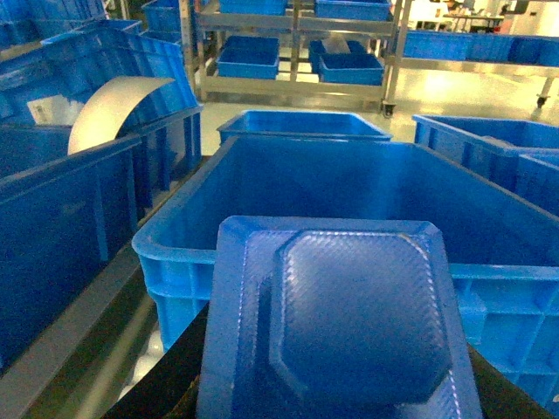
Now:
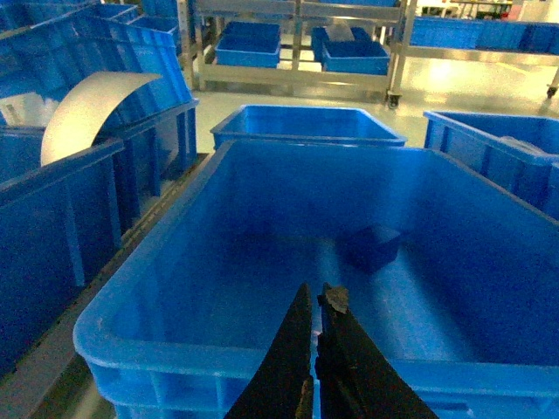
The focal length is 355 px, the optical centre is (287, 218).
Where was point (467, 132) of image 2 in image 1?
[450, 132]
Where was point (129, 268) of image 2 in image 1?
[163, 213]
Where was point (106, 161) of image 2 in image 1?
[126, 153]
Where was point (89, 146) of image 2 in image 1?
[113, 138]
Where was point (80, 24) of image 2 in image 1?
[104, 35]
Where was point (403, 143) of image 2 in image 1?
[388, 139]
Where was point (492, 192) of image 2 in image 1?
[461, 173]
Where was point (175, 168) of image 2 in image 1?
[180, 169]
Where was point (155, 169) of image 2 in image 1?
[164, 167]
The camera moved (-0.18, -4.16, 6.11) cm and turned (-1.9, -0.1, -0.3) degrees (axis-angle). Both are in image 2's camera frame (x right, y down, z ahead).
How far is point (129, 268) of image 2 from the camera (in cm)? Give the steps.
Same point in image 1: (163, 213)
Lens distortion: small
With the camera's turn undone = (163, 213) rotated by (1.9, 0.1, 0.3) degrees = (164, 201)
Shift in y = 201 - 268 = -67 px
Pixels from centre = 201 - 218 = -17 px
Depth = (focal length × move down - pixels from centre × move ahead) / shift = (355 × (-4.16) - (-17) × 6.11) / (-67) = (-1476.8 - (-103.87)) / (-67) = -1372.93 / (-67) = 20.5 cm
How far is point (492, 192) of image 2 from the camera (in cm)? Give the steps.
Same point in image 1: (461, 173)
Lens distortion: small
With the camera's turn undone = (461, 173) rotated by (1.9, 0.1, 0.3) degrees = (463, 162)
Shift in y = 162 - 192 = -30 px
Pixels from centre = 162 - 218 = -56 px
Depth = (focal length × move down - pixels from centre × move ahead) / shift = (355 × (-4.16) - (-56) × 6.11) / (-30) = (-1476.8 - (-342.16)) / (-30) = -1134.64 / (-30) = 37.8 cm
